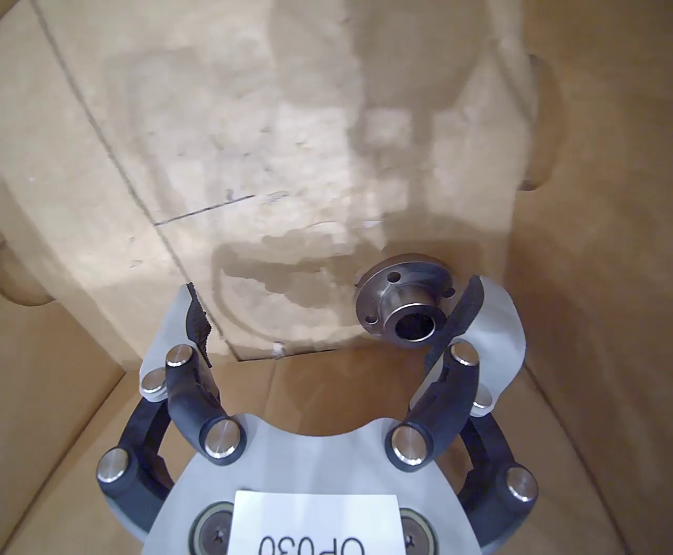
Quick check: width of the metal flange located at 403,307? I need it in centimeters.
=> Somewhere near 4.2cm.
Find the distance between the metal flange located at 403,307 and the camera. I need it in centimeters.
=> The depth is 11.8cm.
